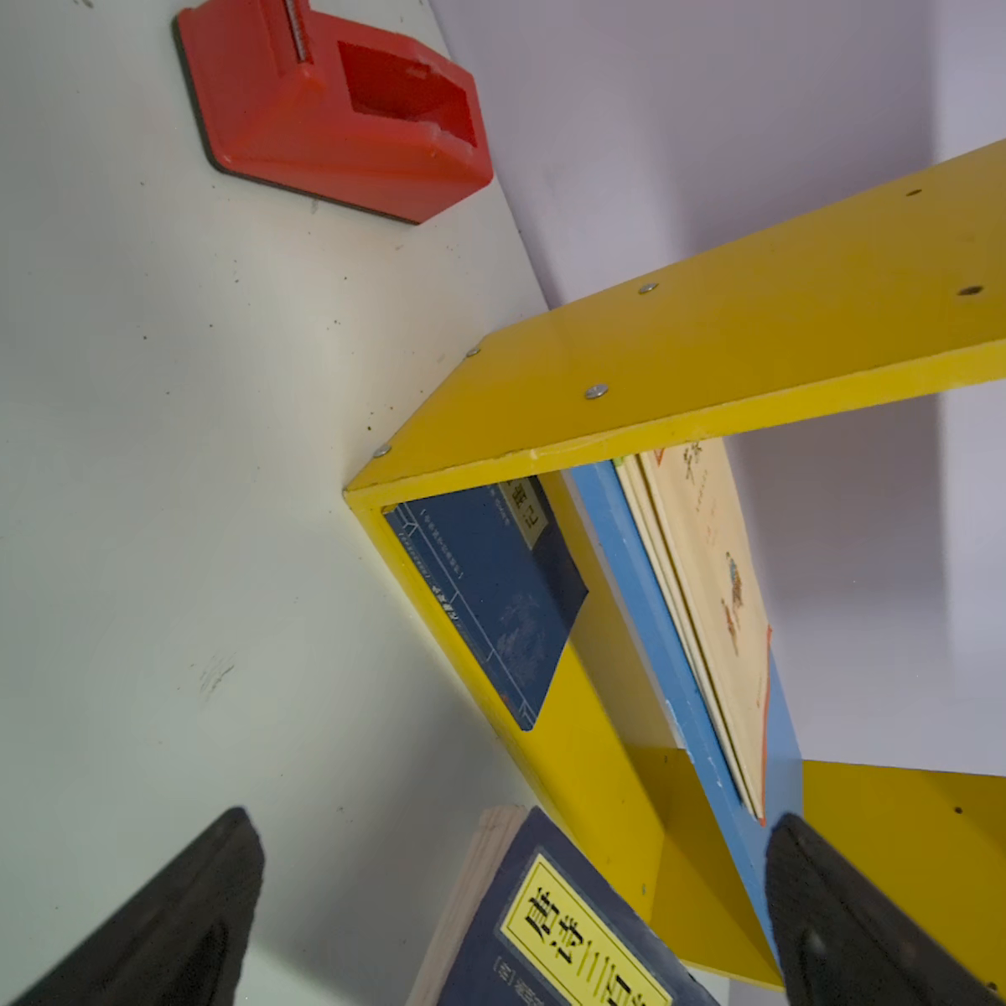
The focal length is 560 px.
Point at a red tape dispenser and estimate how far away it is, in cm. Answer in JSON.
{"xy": [337, 113], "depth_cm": 24.7}
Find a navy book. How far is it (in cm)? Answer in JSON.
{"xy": [538, 937], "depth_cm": 22.2}
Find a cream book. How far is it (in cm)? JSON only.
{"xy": [661, 473], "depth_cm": 26.1}
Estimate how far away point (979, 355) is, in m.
0.159
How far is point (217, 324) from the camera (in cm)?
25.3
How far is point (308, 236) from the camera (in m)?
0.302
